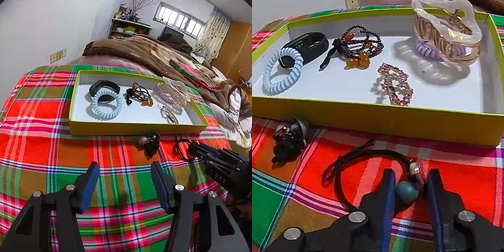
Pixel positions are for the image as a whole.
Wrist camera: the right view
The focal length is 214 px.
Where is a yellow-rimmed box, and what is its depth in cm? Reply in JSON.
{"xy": [376, 117], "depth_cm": 13.3}
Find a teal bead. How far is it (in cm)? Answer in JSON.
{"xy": [407, 191], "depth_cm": 11.5}
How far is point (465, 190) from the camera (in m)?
0.120
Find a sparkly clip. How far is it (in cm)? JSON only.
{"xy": [395, 84], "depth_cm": 18.0}
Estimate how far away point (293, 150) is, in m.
0.143
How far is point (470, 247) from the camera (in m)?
0.065
